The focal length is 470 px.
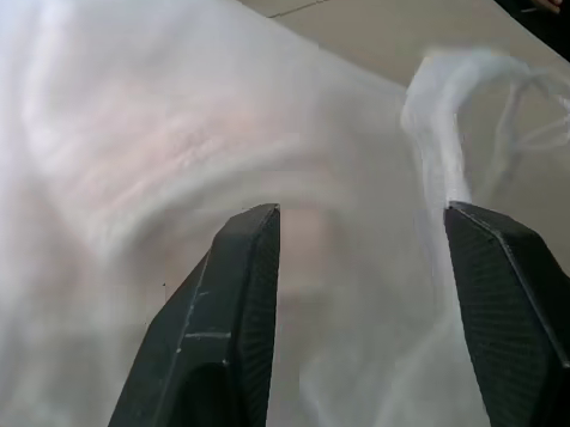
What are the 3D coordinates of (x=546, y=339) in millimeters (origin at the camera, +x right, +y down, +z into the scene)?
(34, 16, 59)

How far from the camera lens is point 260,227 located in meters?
0.084

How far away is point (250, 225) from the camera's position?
0.279 ft

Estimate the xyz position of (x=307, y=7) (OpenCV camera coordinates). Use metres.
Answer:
(0.018, -0.164, 0.367)

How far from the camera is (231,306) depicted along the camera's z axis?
6.6 centimetres

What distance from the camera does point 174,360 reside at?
0.061 meters

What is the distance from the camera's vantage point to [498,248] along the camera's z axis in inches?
2.85

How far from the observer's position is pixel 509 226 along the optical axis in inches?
3.11

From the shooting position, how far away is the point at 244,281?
6.9 centimetres

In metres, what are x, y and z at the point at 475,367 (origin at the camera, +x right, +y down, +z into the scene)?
(0.033, 0.027, 0.080)

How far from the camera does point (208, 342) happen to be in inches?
2.44

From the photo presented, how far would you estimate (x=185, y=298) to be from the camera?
69 mm
